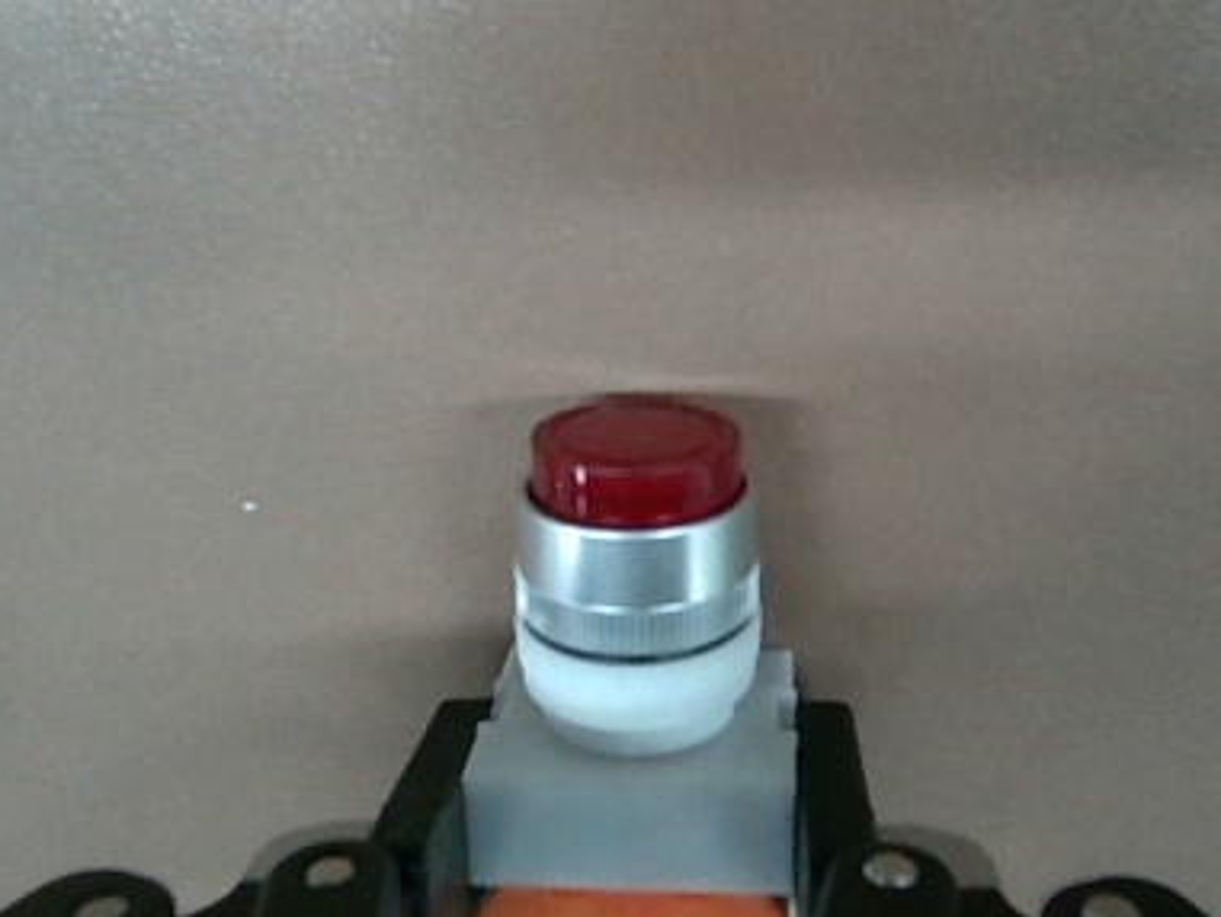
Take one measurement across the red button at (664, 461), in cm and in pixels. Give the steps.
True size ≈ 2.3 cm
Edge pixels: (533, 461), (741, 461)
Size in pixels = 741 − 533 = 208 px
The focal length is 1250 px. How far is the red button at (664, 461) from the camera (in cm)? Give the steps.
Distance = focal length × true size ÷ size in pixels = 1250 × 2.3 ÷ 208 = 13.8 cm
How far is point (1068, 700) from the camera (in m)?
0.162
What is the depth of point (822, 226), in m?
0.145
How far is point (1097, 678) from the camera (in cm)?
16.1
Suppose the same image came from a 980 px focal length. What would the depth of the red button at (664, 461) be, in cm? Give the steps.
Distance = focal length × true size ÷ size in pixels = 980 × 2.3 ÷ 208 = 10.8 cm
